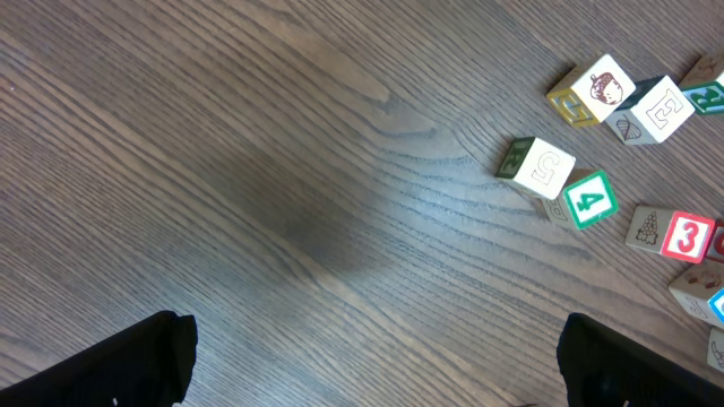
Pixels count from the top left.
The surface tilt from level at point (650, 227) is 89°.
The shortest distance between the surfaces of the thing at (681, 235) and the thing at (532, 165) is 0.07 meters.
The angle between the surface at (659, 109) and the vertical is 89°.
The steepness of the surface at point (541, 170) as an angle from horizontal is 2°.
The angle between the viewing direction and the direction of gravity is 7°.
